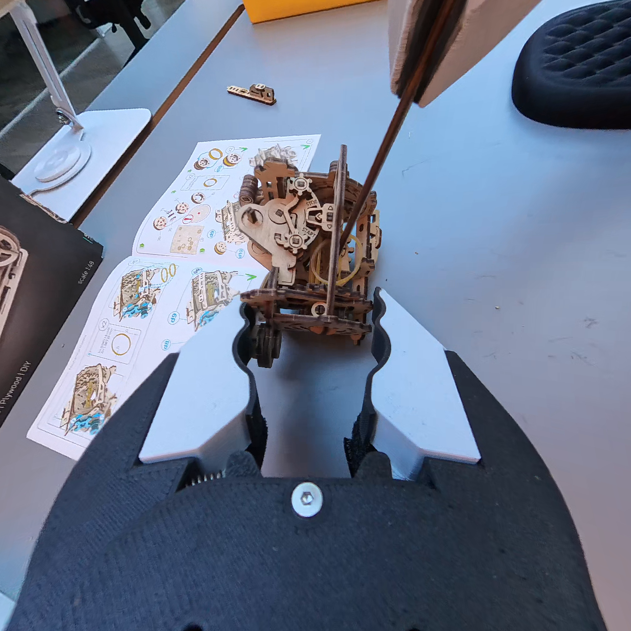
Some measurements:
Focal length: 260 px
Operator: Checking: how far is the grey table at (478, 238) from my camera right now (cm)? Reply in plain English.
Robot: It's roughly 17.0 cm from the lens.
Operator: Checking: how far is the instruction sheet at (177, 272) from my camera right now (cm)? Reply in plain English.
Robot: It's roughly 21.0 cm from the lens.
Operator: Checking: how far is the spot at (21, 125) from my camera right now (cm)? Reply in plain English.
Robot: It's roughly 258.7 cm from the lens.
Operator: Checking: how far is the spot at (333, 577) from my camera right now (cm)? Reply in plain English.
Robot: It's roughly 4.1 cm from the lens.
